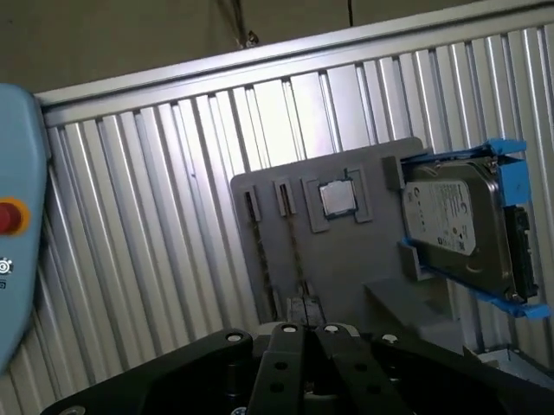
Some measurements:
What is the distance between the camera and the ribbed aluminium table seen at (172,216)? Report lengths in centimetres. 36.7 cm.
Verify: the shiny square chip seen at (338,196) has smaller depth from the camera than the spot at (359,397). No.
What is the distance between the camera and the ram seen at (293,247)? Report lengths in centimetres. 36.3 cm.
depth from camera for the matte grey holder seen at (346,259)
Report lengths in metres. 0.366 m.
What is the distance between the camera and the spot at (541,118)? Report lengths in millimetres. 368 mm.
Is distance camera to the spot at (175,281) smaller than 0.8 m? Yes.
